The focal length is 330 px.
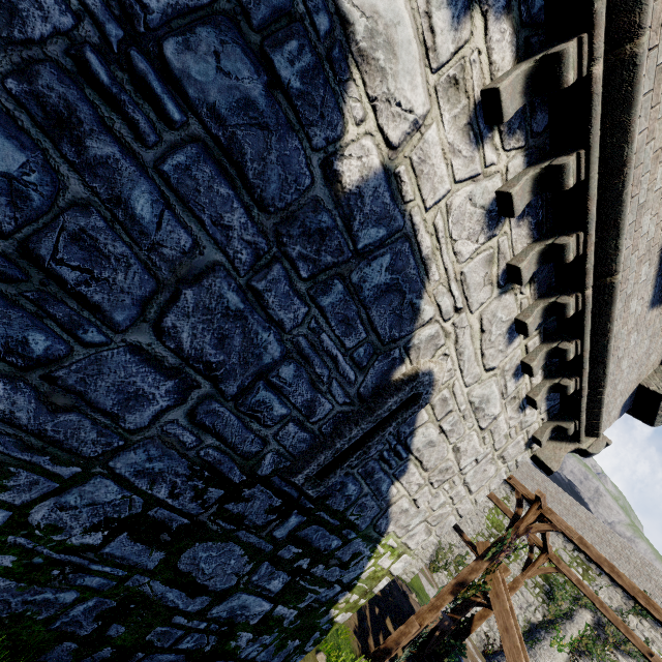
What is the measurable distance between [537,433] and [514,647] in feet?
28.4

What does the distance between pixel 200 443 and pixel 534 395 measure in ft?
18.4

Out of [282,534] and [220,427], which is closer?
[220,427]

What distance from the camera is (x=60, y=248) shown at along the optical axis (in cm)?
222

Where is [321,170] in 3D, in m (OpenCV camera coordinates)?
(-0.08, -1.33, 2.74)

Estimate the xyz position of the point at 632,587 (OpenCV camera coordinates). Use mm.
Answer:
(8490, 7209, 9320)

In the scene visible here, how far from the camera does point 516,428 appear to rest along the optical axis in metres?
6.50

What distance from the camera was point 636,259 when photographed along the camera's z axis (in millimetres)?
4656

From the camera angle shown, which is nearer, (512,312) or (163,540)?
(163,540)

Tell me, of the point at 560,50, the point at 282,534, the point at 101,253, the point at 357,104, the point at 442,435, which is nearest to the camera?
the point at 101,253

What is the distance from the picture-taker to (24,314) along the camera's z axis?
2.29 m

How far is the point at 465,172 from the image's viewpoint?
11.1 ft

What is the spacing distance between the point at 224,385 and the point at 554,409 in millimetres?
6867

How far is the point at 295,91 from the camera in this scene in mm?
2418

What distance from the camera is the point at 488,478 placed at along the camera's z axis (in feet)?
22.8

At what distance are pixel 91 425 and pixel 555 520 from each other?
1362 centimetres

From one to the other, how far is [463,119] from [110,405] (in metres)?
4.10

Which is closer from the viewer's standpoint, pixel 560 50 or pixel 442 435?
pixel 560 50

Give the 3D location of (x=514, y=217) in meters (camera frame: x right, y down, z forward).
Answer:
(2.04, -1.26, 3.68)

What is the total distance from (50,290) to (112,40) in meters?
1.60

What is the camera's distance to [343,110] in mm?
2617

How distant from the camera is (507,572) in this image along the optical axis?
45.8 feet

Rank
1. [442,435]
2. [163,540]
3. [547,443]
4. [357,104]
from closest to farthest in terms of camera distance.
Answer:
[357,104] → [163,540] → [442,435] → [547,443]
